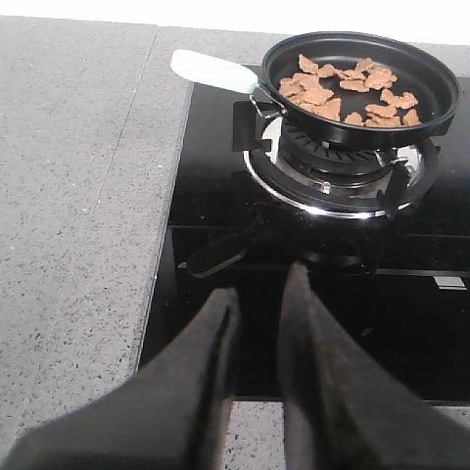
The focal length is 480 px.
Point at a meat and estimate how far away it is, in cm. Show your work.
Position in the image: (403, 102)
Opposite edges: (380, 97), (417, 102)
Span in pixels = sqrt((417 - 380)^2 + (102 - 97)^2) = 37 px
True span: about 3.3 cm
Distance = focal length * true span / span in pixels = 480 * 3.3 / 37 = 42.8 cm
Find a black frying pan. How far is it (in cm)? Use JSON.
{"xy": [423, 75], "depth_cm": 43.3}
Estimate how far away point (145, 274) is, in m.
0.348
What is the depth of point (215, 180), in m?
0.423
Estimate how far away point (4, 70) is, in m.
0.537
